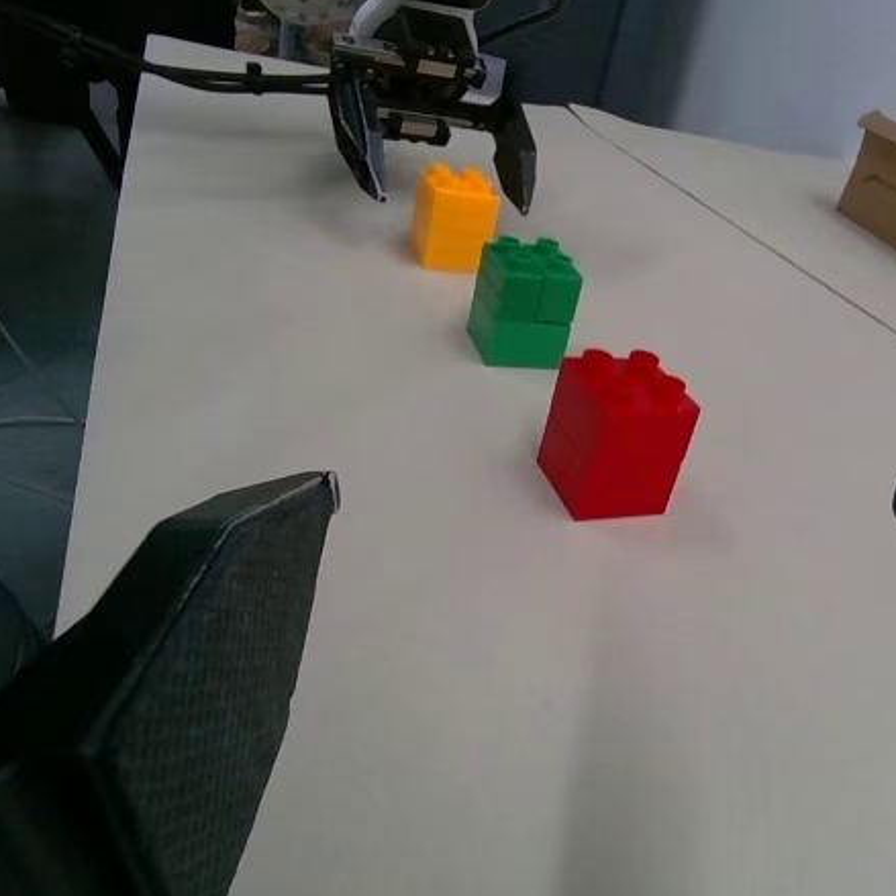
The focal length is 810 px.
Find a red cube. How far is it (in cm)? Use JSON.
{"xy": [623, 419], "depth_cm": 21.8}
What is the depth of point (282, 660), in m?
0.083
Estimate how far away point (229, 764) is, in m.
0.068
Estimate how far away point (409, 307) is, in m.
0.330
